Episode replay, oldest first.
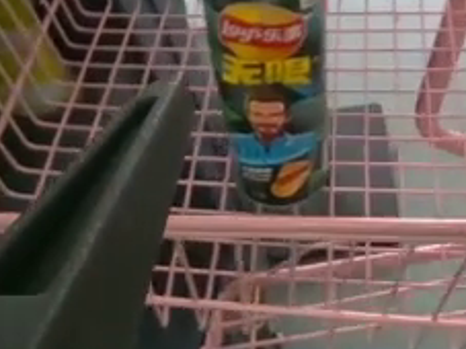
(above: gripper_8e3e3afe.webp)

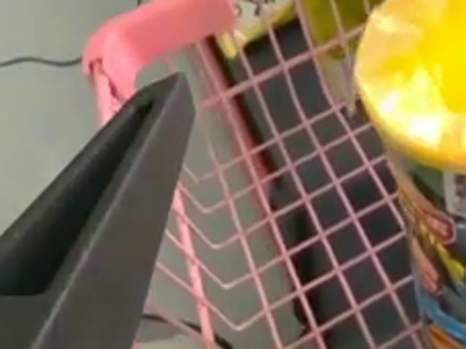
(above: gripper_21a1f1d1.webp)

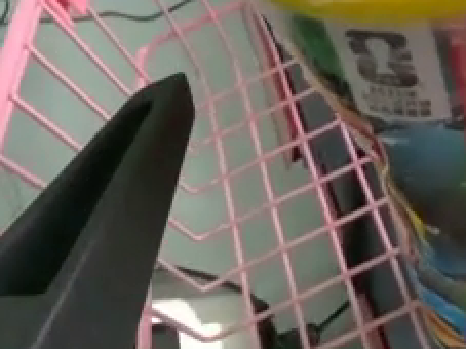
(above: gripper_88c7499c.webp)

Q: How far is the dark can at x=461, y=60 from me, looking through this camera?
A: 9.4 centimetres
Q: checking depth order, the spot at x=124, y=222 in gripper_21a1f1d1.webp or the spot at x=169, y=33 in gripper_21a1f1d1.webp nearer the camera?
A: the spot at x=124, y=222 in gripper_21a1f1d1.webp
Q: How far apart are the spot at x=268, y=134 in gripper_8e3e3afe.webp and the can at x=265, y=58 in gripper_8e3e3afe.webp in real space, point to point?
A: 5.4 centimetres
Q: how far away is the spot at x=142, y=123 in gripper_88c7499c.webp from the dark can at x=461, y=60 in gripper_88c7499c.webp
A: 5.2 centimetres
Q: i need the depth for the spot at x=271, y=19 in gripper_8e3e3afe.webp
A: 29.3 centimetres
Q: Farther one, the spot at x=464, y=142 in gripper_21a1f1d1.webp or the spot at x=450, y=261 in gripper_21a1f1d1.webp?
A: the spot at x=450, y=261 in gripper_21a1f1d1.webp
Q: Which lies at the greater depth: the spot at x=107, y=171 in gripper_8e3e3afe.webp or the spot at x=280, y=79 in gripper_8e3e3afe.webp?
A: the spot at x=280, y=79 in gripper_8e3e3afe.webp
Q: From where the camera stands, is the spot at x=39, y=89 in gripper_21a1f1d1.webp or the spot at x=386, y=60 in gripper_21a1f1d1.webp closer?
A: the spot at x=386, y=60 in gripper_21a1f1d1.webp
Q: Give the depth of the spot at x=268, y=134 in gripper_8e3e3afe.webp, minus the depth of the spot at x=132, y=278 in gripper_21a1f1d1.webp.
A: 25.6 centimetres
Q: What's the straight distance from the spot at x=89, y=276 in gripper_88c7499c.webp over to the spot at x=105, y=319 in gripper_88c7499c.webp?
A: 0.8 centimetres
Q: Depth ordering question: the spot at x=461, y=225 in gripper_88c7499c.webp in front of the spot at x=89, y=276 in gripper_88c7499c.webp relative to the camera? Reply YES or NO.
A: NO
